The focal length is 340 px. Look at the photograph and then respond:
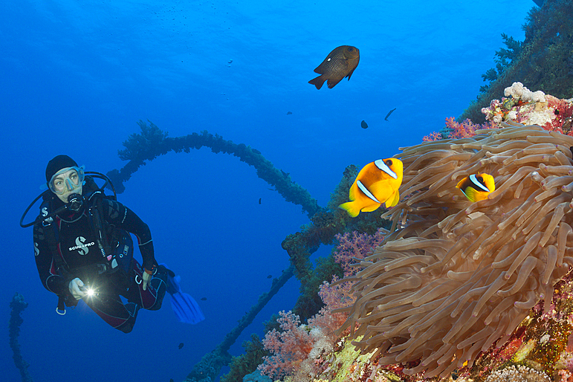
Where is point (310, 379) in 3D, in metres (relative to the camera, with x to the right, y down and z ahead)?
(0.20, 1.55, 2.74)

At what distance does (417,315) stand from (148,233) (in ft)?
17.3

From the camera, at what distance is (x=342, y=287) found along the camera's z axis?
3.15 meters

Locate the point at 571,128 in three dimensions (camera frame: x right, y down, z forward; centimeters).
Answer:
(187, -41, 214)

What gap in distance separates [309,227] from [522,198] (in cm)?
585

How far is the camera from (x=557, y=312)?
1.50 meters

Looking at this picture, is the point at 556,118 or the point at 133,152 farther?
the point at 133,152

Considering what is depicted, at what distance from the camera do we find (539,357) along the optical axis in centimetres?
149

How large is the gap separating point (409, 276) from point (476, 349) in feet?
1.54

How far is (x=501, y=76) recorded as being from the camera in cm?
710

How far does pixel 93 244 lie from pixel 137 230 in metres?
0.72

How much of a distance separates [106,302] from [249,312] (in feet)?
27.7

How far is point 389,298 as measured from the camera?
6.08 ft

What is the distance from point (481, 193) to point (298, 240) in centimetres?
558

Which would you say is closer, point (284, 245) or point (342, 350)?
point (342, 350)

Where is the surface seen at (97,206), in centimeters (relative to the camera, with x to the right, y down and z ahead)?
(-320, 28, 581)

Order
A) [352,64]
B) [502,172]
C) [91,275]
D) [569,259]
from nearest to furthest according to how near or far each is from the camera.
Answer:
[569,259], [502,172], [352,64], [91,275]

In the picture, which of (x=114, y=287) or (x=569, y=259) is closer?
(x=569, y=259)

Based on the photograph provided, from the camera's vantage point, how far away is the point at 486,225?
1734 millimetres

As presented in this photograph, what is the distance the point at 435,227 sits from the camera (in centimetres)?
198

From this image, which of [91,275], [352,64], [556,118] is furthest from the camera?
[91,275]

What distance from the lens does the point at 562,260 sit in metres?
1.42

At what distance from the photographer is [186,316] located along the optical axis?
6.55 metres
